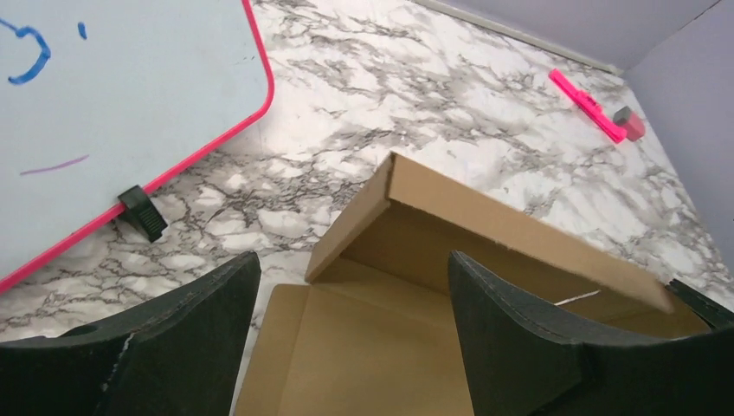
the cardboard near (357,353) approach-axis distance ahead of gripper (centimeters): 1.6
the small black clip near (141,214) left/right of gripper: left
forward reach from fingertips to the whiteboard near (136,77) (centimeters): 11.2
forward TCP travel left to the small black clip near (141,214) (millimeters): 60
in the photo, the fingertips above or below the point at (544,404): above
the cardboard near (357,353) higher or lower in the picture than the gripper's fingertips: lower
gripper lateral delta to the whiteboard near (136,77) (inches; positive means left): 4.9
